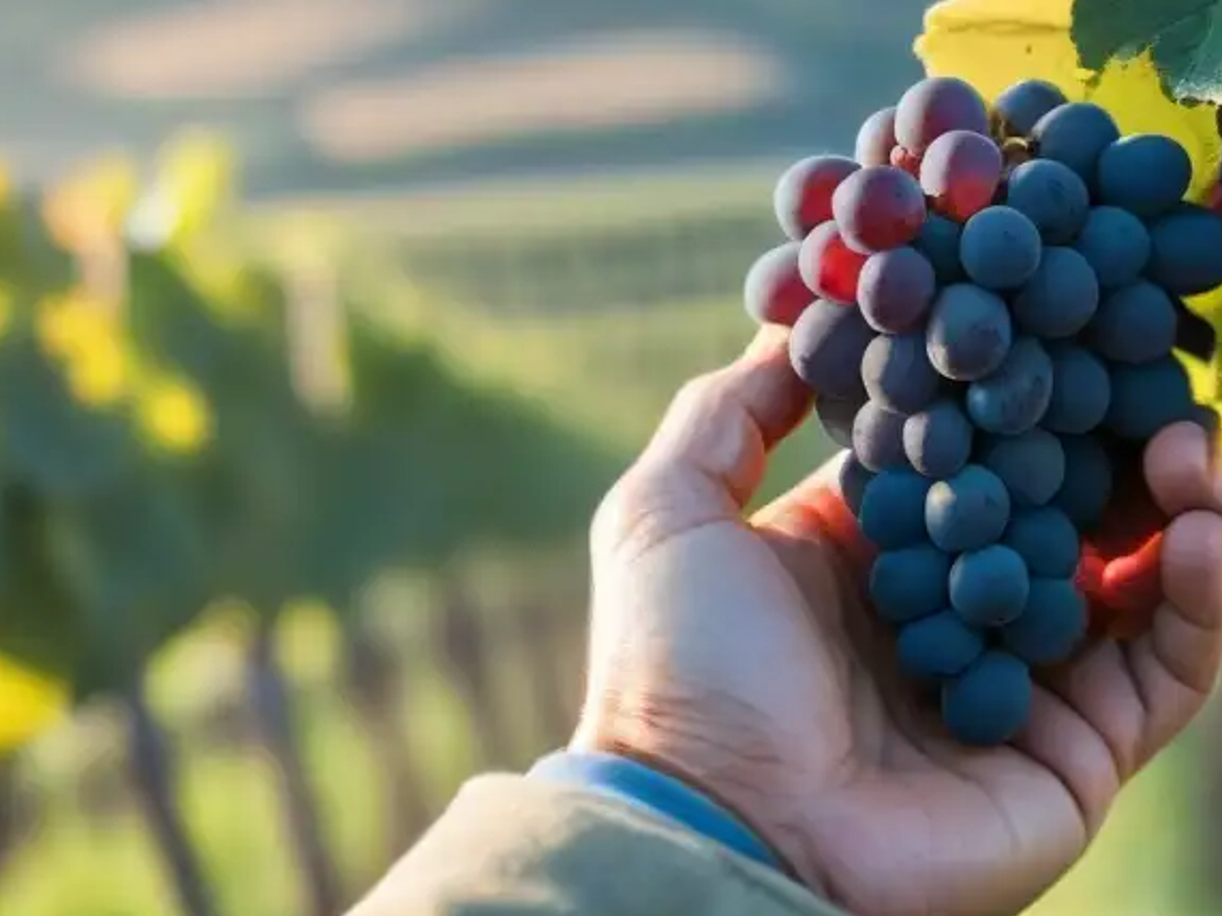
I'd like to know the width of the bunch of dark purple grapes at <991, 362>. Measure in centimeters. 7.7 centimeters.
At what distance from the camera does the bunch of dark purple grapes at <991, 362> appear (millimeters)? 492 millimeters.
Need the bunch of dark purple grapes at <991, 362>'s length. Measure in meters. 0.115 meters.
